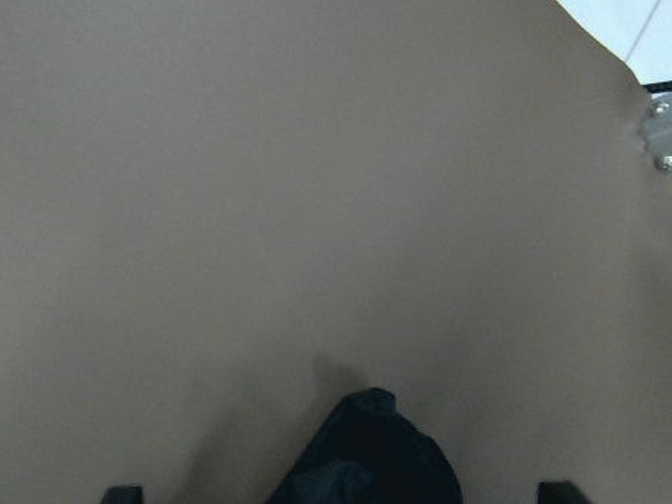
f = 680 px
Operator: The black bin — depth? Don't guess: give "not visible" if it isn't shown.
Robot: not visible
